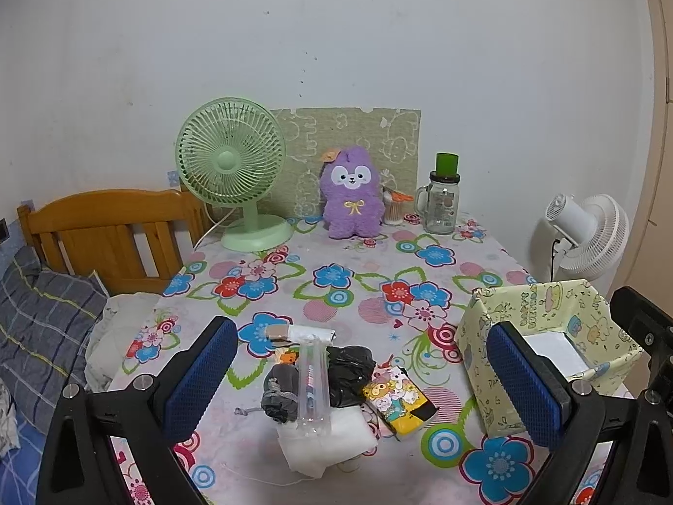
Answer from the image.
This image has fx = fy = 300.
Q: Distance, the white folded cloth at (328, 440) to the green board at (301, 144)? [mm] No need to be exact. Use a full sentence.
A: As the crow flies, the white folded cloth to the green board is 653 mm.
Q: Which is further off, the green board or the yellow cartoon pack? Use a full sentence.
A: Looking at the green board and the yellow cartoon pack, the one further back is the green board.
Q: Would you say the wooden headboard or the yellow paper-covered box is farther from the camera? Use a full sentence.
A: In this photo, of the wooden headboard and the yellow paper-covered box, the more distant one is the wooden headboard.
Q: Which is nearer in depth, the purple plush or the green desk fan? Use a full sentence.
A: Between the purple plush and the green desk fan, the one closer to the camera is the green desk fan.
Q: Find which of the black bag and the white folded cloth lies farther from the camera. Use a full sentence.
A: Of the black bag and the white folded cloth, the camera is farther from the black bag.
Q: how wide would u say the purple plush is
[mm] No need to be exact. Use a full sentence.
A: The physical width of the purple plush comes out to 143 mm.
